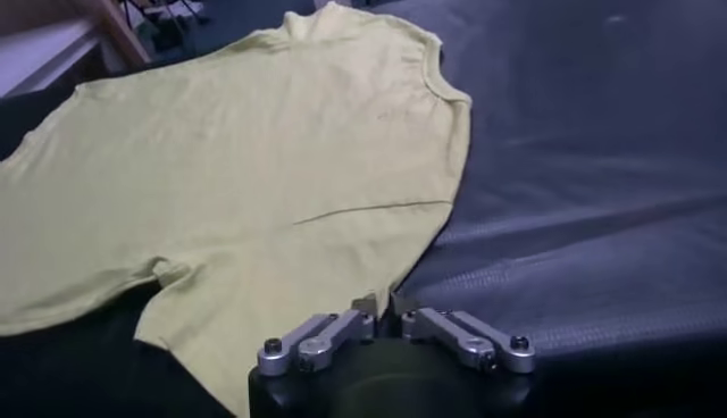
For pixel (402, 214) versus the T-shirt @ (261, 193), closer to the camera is pixel (402, 214).
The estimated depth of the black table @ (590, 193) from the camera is 26.6 cm.
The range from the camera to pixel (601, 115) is 31.6 cm.
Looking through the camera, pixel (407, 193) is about 30.1 cm away.
